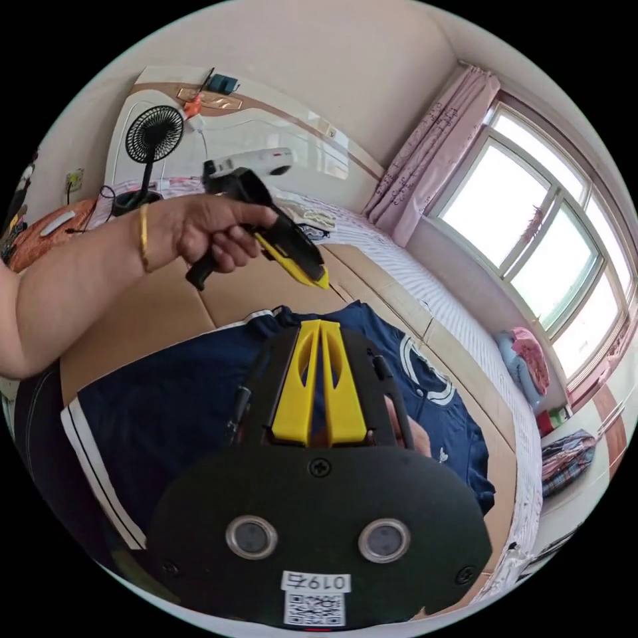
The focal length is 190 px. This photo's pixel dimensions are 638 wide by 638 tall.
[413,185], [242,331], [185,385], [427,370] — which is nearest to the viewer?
[185,385]

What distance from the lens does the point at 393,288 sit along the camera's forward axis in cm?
128.1

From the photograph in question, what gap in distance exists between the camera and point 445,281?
3.017 meters

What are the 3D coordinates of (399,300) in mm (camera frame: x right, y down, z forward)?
(524, -174, 1196)

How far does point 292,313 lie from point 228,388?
315mm

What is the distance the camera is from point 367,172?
2.593 m

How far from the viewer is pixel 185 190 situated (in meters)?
0.905

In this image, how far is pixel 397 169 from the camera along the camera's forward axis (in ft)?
8.562

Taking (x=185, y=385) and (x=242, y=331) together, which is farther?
(x=242, y=331)

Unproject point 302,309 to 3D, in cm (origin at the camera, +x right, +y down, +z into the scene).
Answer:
(-7.2, -6.0, 68.2)

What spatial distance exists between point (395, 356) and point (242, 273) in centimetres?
69.0

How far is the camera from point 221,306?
20.37 inches

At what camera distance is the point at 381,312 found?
0.974 metres

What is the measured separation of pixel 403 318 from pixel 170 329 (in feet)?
3.614

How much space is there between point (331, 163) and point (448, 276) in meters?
2.769

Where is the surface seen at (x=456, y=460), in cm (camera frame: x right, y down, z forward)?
(49.5, 49.6, 47.2)

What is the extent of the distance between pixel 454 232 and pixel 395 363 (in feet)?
11.956

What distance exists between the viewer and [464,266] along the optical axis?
9.021 feet

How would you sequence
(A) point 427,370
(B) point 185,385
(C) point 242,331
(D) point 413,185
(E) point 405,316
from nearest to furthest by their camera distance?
(B) point 185,385 < (C) point 242,331 < (A) point 427,370 < (E) point 405,316 < (D) point 413,185

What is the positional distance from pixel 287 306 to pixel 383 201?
3.515 metres

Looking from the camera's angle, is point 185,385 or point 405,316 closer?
point 185,385

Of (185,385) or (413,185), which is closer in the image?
(185,385)

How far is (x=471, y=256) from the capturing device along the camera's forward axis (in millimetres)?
2622
